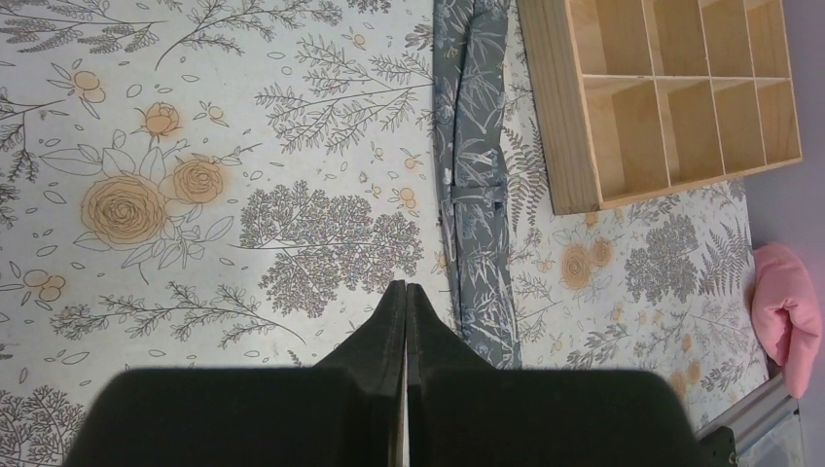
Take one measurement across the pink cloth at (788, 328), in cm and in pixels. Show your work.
Physical size ≈ 20.9 cm
Opposite edges: (771, 244), (802, 394)
Size in the image = √((802 - 771)² + (394 - 244)²) = 153 px
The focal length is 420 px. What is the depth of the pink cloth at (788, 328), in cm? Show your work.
Depth = focal length · physical size / size in the image = 420 · 20.9 / 153 = 57.4 cm
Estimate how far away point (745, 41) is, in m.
0.51
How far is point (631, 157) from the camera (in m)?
0.43
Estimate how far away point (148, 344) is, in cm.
23.2
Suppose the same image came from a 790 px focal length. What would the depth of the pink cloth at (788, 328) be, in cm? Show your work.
Depth = focal length · physical size / size in the image = 790 · 20.9 / 153 = 107.9 cm
